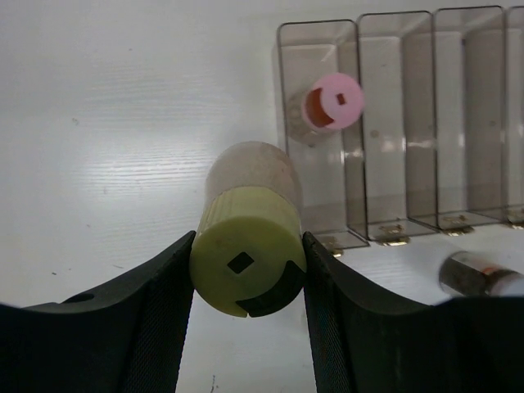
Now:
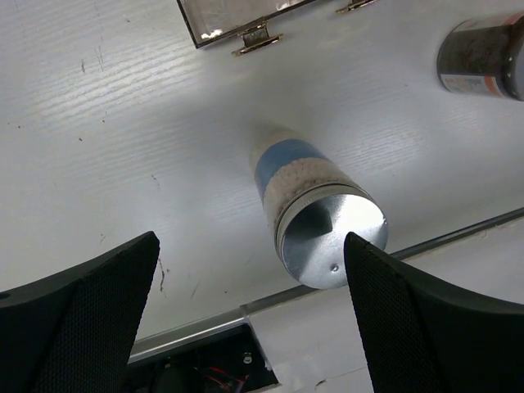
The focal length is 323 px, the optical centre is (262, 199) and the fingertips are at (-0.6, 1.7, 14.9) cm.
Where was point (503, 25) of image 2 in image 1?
[481, 272]
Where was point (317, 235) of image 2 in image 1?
out of view
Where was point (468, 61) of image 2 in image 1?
[460, 284]
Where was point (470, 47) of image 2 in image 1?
[461, 276]
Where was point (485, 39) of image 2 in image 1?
[470, 275]
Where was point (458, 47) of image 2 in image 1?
[454, 272]
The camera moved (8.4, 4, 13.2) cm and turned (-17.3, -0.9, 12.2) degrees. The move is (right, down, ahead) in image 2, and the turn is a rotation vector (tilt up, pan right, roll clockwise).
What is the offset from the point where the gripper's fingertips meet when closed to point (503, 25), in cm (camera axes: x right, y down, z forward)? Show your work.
In image 1: (481, 272)
Lens distortion: small
With the camera's turn undone = (481, 272) rotated by (17.3, 0.9, -12.2) degrees = (489, 125)
Shift in y = 125 − 25 = 100 px
Pixels from centre = 125 − 199 = -74 px
Depth = (focal length × move down − pixels from centre × move ahead) ÷ shift = (323 × 4 − (-74) × 13.2) ÷ 100 = (1292 − (-976.8)) ÷ 100 = 2268.8 ÷ 100 = 22.7 cm
Right of the camera ≈ 17.2 cm
Down from the camera ≈ -12.4 cm
Offset = (right, down, depth) − fingertips = (17.2, -12.4, 22.7) − (-0.6, 1.7, 14.9) = (17.8, -14.1, 7.8) cm
Would the fingertips close on that exact spot? no
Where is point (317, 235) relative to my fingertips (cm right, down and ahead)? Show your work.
In image 1: out of view, so can't triangulate
Depth ≈ 16.0 cm
Right of the camera = (x − centre x) × depth ÷ focal length = (317 − 262) × 16.0 ÷ 323 = 2.7 cm
Down from the camera = (y − centre y) × depth ÷ focal length = (235 − 199) × 16.0 ÷ 323 = 1.8 cm
Offset = (right, down, depth) − fingertips = (2.7, 1.8, 16.0) − (-0.6, 1.7, 14.9) = (3.3, 0.1, 1.1) cm
Would the fingertips close on that exact spot? maybe
